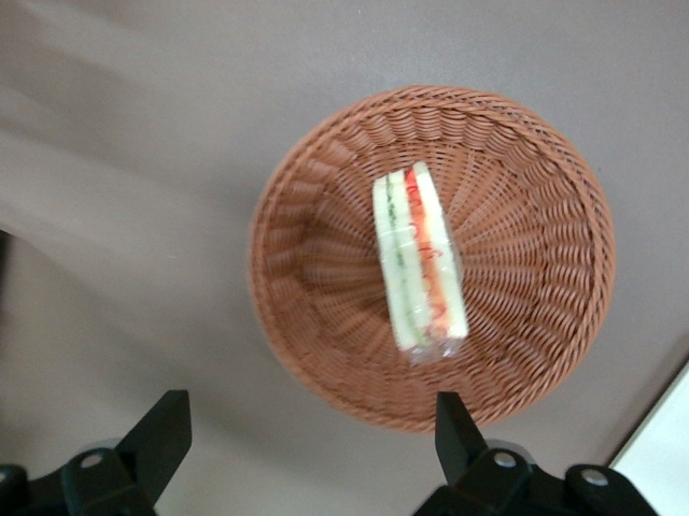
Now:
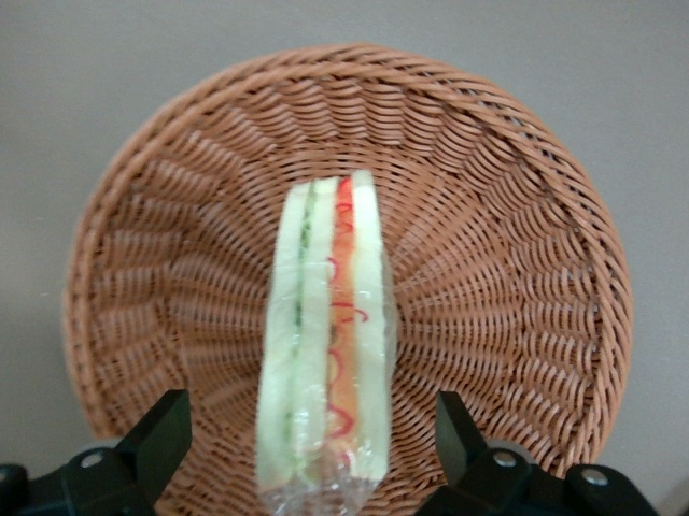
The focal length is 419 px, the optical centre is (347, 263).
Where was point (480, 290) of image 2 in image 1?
[510, 225]
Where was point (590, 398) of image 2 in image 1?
[593, 283]
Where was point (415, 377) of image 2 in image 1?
[475, 291]
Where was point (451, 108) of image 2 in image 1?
[471, 114]
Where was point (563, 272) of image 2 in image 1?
[564, 204]
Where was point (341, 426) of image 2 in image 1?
[439, 312]
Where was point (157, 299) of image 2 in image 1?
[295, 270]
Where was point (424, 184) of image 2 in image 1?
[461, 161]
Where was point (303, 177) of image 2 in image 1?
[379, 173]
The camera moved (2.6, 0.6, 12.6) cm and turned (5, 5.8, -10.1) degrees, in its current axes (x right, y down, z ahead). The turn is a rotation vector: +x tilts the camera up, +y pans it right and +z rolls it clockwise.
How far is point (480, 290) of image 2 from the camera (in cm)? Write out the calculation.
Match in image 1: (510, 225)
Lens distortion: small
Without the rotation = (510, 225) rotated by (-5, -5.8, 10.1) degrees = (464, 287)
Shift in x = 464 - 480 = -16 px
Pixels from centre = 464 - 347 = 117 px
Depth = (focal length * move right - pixels from centre * move ahead) / shift = (419 * 2.6 - 117 * 12.6) / (-16) = (1089.4 - 1474.2) / (-16) = -384.8 / (-16) = 24.1 cm
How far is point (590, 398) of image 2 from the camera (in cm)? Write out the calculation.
Match in image 1: (593, 283)
Lens distortion: small
Without the rotation = (593, 283) rotated by (-5, -5.8, 10.1) degrees = (532, 355)
Shift in x = 532 - 590 = -58 px
Pixels from centre = 532 - 347 = 185 px
Depth = (focal length * move right - pixels from centre * move ahead) / shift = (419 * 2.6 - 185 * 12.6) / (-58) = (1089.4 - 2331) / (-58) = -1241.6 / (-58) = 21.4 cm
